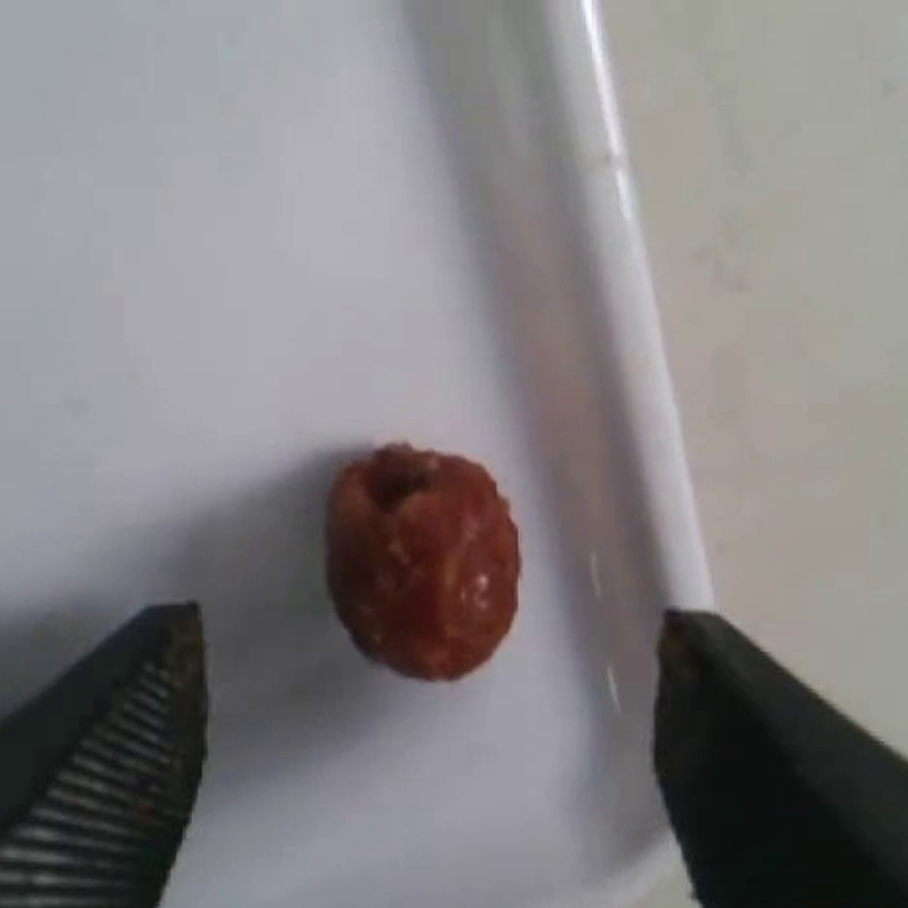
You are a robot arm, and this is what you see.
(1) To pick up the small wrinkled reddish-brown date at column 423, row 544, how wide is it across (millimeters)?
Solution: Roughly 24 mm.
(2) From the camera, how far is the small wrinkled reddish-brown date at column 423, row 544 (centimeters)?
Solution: Roughly 11.1 cm.
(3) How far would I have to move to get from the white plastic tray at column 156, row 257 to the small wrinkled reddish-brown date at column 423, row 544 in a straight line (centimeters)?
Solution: Roughly 4.7 cm.
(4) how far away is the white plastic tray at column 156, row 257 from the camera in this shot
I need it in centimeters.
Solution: Roughly 11.6 cm.
